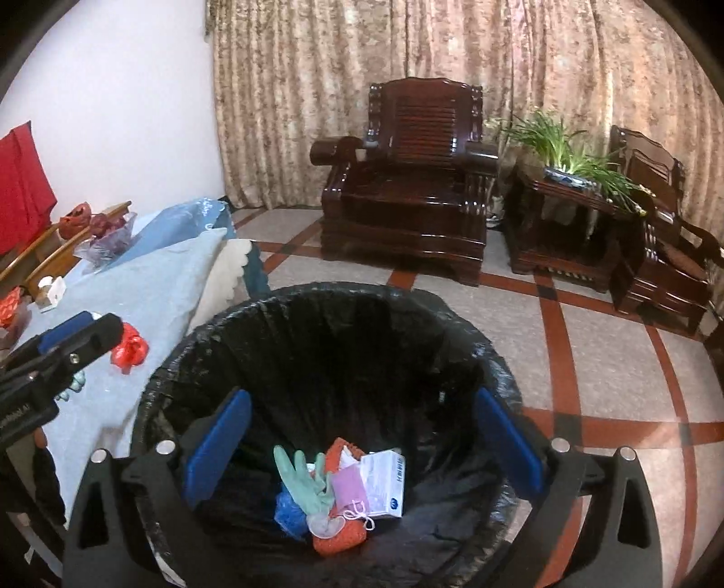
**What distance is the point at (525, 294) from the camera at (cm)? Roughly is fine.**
112 cm

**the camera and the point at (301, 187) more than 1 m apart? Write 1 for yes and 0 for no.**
1

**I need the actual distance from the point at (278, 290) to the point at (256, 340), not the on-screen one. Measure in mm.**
65 mm

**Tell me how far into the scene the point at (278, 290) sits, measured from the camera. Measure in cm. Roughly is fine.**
32 cm

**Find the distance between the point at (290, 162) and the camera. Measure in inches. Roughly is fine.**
78 in

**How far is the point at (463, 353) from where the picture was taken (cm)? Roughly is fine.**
24 cm

